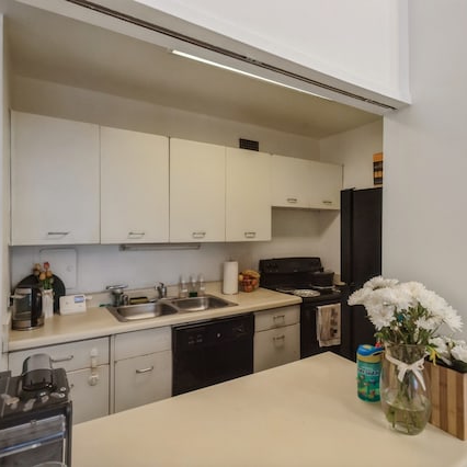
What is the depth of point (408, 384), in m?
0.912
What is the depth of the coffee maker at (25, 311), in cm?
186.3
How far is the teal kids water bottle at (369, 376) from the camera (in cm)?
108.5
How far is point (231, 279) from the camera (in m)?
2.902
